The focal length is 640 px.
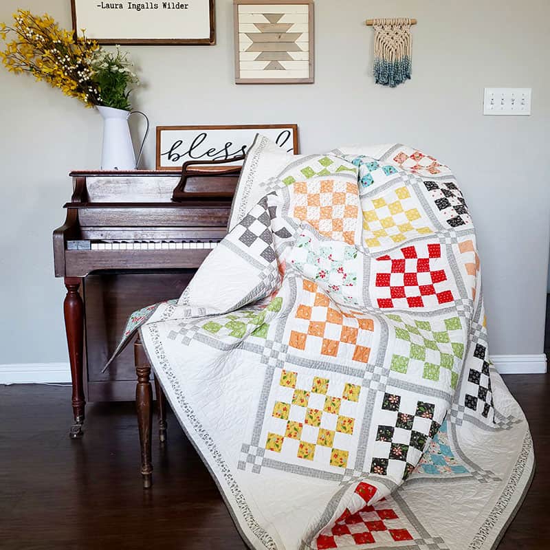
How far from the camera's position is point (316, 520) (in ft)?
4.78

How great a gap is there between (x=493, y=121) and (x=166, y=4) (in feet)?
4.70

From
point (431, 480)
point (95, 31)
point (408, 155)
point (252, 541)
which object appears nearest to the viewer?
point (252, 541)

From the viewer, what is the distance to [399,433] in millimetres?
1655

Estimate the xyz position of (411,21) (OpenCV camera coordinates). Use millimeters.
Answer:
(555, -1030, 2609)

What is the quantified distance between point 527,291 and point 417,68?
109 cm

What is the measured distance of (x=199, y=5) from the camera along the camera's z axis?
2.55 meters

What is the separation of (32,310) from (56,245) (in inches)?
30.4

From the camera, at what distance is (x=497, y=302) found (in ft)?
9.34

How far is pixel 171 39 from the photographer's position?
8.42ft

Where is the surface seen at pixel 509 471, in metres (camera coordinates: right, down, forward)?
(0.63, 0.53, 1.72)

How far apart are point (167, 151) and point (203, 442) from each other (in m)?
1.39

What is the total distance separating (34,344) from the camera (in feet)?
9.10

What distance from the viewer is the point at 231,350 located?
1637 mm

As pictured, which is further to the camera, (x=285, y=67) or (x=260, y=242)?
(x=285, y=67)

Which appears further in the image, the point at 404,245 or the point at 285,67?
the point at 285,67

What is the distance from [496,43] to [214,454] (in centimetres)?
206

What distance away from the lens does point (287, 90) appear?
2654mm

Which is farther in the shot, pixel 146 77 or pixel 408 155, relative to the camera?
pixel 146 77

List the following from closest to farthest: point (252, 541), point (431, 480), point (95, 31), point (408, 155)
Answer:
1. point (252, 541)
2. point (431, 480)
3. point (408, 155)
4. point (95, 31)

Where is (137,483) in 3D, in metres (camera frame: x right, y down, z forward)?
(-0.39, 0.60, 1.84)

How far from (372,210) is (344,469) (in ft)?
2.67

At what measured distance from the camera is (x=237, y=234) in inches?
73.5
